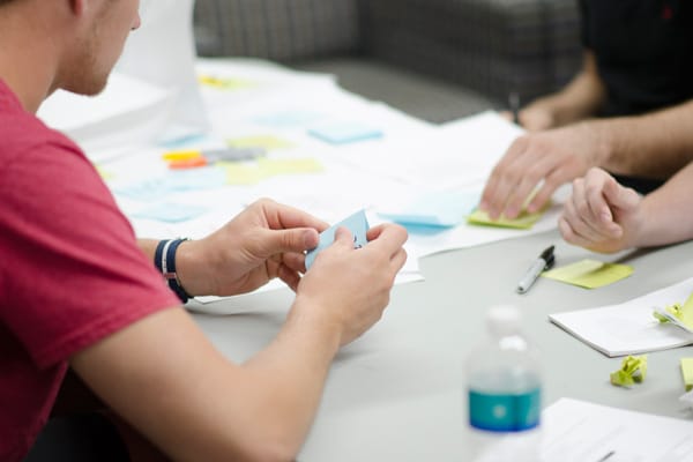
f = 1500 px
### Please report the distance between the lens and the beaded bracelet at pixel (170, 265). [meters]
1.444 m

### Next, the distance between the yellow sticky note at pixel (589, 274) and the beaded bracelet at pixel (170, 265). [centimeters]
40.7 cm

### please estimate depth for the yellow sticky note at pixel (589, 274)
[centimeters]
146.5 cm

